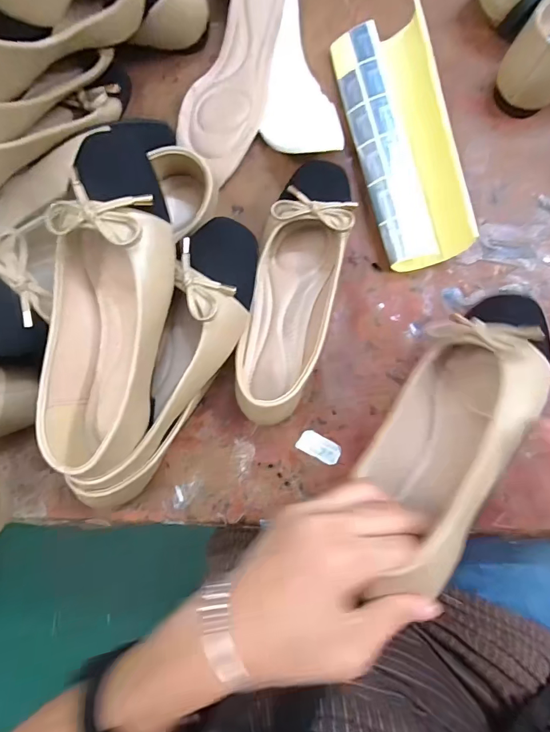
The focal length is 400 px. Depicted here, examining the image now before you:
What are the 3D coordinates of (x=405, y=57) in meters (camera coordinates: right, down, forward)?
(0.123, -0.292, 0.378)

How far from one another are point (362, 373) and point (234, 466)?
149mm

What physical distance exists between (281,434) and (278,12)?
42.8 centimetres

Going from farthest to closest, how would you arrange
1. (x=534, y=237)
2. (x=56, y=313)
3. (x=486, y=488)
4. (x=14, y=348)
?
1. (x=534, y=237)
2. (x=14, y=348)
3. (x=56, y=313)
4. (x=486, y=488)

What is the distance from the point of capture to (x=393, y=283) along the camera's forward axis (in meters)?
0.381

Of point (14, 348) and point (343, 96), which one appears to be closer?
point (14, 348)

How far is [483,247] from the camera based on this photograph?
14.92 inches

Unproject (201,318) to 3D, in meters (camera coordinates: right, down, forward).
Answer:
(-0.056, -0.036, 0.302)

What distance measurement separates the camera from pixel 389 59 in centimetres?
38.5

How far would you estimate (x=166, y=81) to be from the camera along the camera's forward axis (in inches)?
17.00

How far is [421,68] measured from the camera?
371 mm

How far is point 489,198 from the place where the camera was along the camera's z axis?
38.5 cm

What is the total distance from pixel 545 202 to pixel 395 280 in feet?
0.517

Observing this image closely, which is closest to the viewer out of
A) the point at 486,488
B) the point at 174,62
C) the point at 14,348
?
the point at 486,488

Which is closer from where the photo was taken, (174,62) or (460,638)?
(460,638)

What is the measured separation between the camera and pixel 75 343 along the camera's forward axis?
0.313 metres

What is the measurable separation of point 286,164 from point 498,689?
0.551 m

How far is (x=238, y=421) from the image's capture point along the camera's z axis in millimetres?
380

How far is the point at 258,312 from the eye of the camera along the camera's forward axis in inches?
14.97

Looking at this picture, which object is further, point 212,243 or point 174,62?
point 174,62

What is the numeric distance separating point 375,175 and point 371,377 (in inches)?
7.42

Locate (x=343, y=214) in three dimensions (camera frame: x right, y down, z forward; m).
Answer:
(0.060, -0.132, 0.349)

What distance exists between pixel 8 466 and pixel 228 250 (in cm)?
31.5
